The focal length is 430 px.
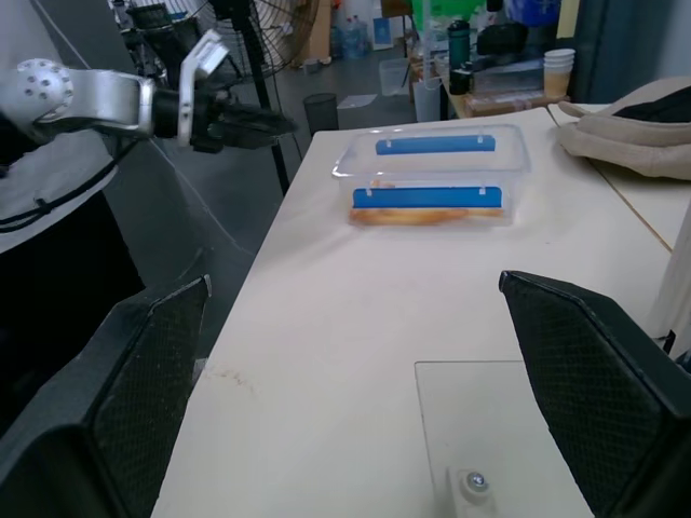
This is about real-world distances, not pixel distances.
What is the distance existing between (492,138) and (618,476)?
46.4 cm

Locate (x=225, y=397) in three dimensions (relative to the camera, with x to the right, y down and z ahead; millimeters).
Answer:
(-80, 97, 297)

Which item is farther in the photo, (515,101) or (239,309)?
(515,101)

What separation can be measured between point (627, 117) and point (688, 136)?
0.344 feet

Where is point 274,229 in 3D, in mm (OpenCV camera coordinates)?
(-73, -33, 482)

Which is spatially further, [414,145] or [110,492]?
[414,145]

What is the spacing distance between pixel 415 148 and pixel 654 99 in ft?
0.985

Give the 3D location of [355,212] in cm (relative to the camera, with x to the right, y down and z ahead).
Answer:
(1.7, -5.1, 46.4)

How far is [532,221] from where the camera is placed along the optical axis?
416mm

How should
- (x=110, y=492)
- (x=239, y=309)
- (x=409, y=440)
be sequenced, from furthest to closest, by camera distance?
(x=239, y=309) → (x=409, y=440) → (x=110, y=492)

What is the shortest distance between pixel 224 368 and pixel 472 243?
0.248 meters

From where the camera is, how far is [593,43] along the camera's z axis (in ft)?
2.797

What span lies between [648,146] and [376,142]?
283 millimetres

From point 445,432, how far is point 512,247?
0.666ft

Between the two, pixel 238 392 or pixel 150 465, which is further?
pixel 238 392

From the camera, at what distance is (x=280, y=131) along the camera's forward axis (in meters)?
0.440

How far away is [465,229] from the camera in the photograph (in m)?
0.423

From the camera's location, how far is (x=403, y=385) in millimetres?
280

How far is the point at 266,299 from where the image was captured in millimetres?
382

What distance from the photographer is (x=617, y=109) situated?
537 millimetres

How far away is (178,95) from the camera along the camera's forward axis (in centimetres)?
38.7

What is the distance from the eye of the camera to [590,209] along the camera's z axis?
416 millimetres

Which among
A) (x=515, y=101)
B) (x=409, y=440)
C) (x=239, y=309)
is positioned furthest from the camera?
(x=515, y=101)
